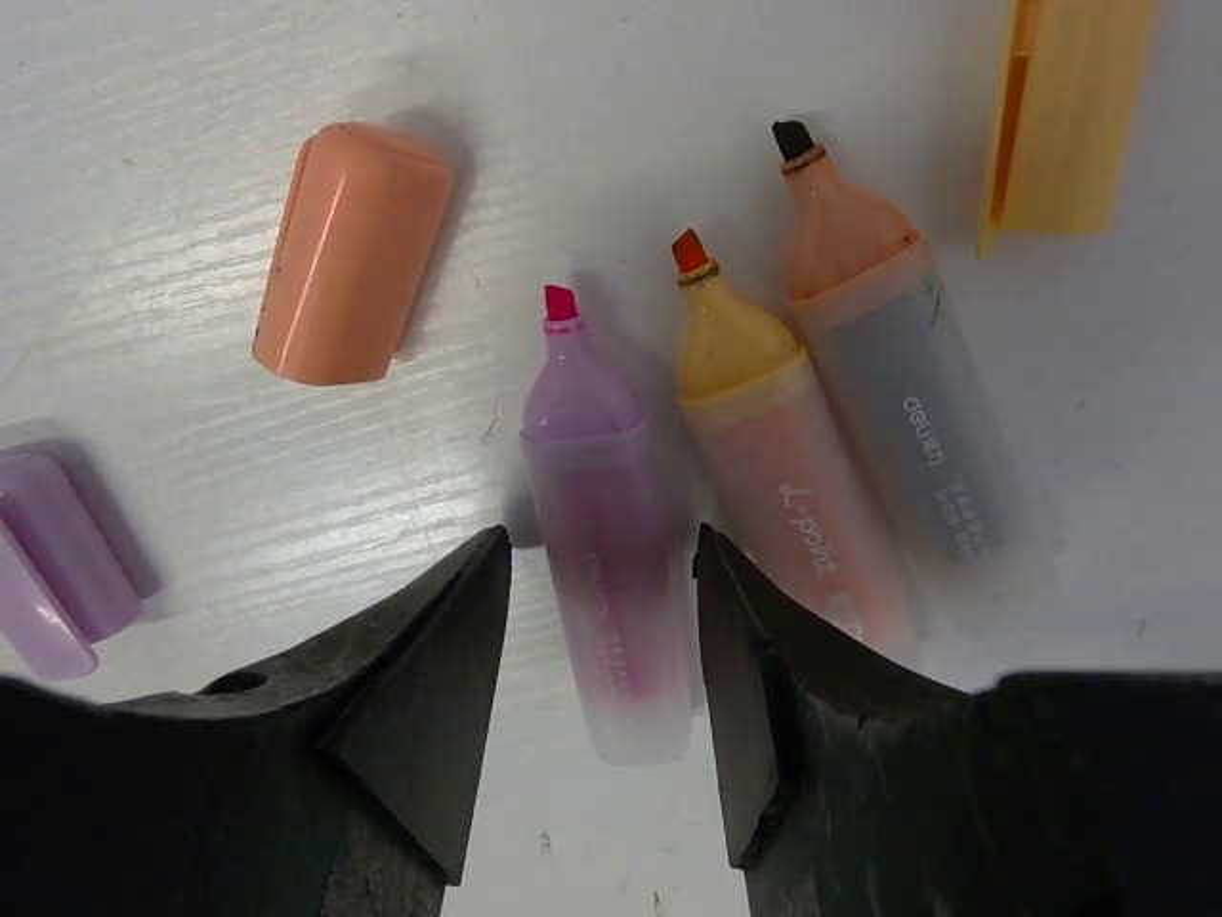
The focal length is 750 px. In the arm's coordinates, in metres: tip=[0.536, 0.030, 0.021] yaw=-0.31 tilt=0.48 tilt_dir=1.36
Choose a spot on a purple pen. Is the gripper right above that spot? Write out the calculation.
Purple pen: at (608, 545)
Going straight down, the gripper lands at: (599, 548)
Error right in the picture ~ 0.003 m
Error up in the picture ~ 0.007 m
Picture right, in the arm's axes = (cos(yaw), sin(yaw)) = (cos(-0.31), sin(-0.31)) = (0.952, -0.305)
Picture up, in the arm's axes = (-sin(yaw), cos(yaw)) = (0.305, 0.952)
Move = error right * picture right + error up * picture up = 0.003 * (0.952, -0.305) + 0.007 * (0.305, 0.952) = (0.005, 0.006) m
New position = tip + move = (0.536, 0.030) + (0.005, 0.006) = (0.541, 0.036) m
Distance to move = sqrt(0.005**2 + 0.006**2) = 0.008 m
Lined up (within 0.02 m)? 0.008 < 0.02, so yes
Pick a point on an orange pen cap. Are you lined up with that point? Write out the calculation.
Orange pen cap: at (371, 191)
Going straight down, the gripper lands at: (599, 548)
Error right in the picture ~ -0.030 m
Error up in the picture ~ 0.069 m
Picture right, in the arm's axes = (cos(yaw), sin(yaw)) = (cos(-0.31), sin(-0.31)) = (0.952, -0.305)
Picture up, in the arm's axes = (-sin(yaw), cos(yaw)) = (0.305, 0.952)
Move = error right * picture right + error up * picture up = -0.030 * (0.952, -0.305) + 0.069 * (0.305, 0.952) = (-0.008, 0.075) m
New position = tip + move = (0.536, 0.030) + (-0.008, 0.075) = (0.528, 0.105) m
Distance to move = sqrt((-0.008)**2 + 0.075**2) = 0.075 m
Lined up (within 0.02 m)? 0.075 >= 0.02, so no
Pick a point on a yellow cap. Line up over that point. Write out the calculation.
Yellow cap: at (1075, 52)
Going straight down, the gripper lands at: (599, 548)
Error right in the picture ~ 0.067 m
Error up in the picture ~ 0.086 m
Picture right, in the arm's axes = (cos(yaw), sin(yaw)) = (cos(-0.31), sin(-0.31)) = (0.952, -0.305)
Picture up, in the arm's axes = (-sin(yaw), cos(yaw)) = (0.305, 0.952)
Move = error right * picture right + error up * picture up = 0.067 * (0.952, -0.305) + 0.086 * (0.305, 0.952) = (0.090, 0.061) m
New position = tip + move = (0.536, 0.030) + (0.090, 0.061) = (0.626, 0.091) m
Distance to move = sqrt(0.090**2 + 0.061**2) = 0.109 m
Lined up to begin with (within 0.02 m)? 0.109 >= 0.02, so no
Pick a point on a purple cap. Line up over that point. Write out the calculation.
Purple cap: at (69, 597)
Going straight down, the gripper lands at: (599, 548)
Error right in the picture ~ -0.105 m
Error up in the picture ~ -0.007 m
Picture right, in the arm's axes = (cos(yaw), sin(yaw)) = (cos(-0.31), sin(-0.31)) = (0.952, -0.305)
Picture up, in the arm's axes = (-sin(yaw), cos(yaw)) = (0.305, 0.952)
Move = error right * picture right + error up * picture up = -0.105 * (0.952, -0.305) + (-0.007) * (0.305, 0.952) = (-0.102, 0.025) m
New position = tip + move = (0.536, 0.030) + (-0.102, 0.025) = (0.434, 0.055) m
Distance to move = sqrt((-0.102)**2 + 0.025**2) = 0.105 m
Lined up to begin with (within 0.02 m)? 0.105 >= 0.02, so no
